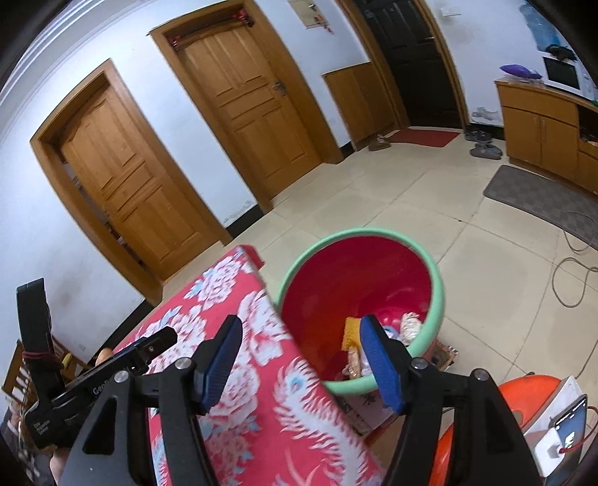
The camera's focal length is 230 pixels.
* **point-to-point distance the point at [259, 264]–the trash @ [409, 325]:** 366 mm
* **the point at [213, 267] ↔ the bin @ [434, 299] distance:** 438 mm
* **the trash @ [409, 325] z-depth:** 401 mm
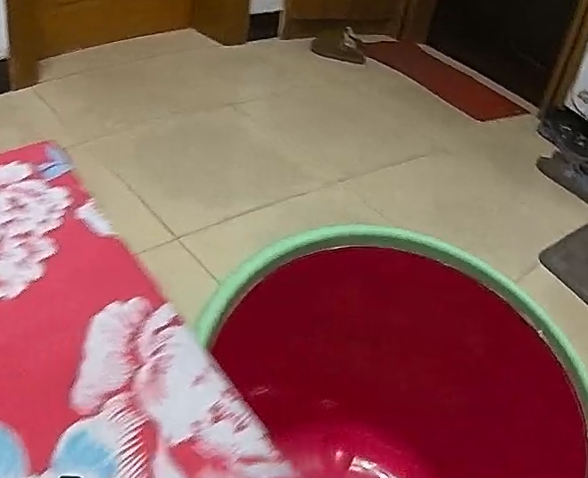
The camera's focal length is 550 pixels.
* **point-to-point distance the point at [494, 367]–the point at [393, 321]:** 80 mm
* **the point at [481, 189] ↔ the point at [303, 53] distance:** 1015 mm
* **the point at [182, 30] z-depth:** 2258 mm
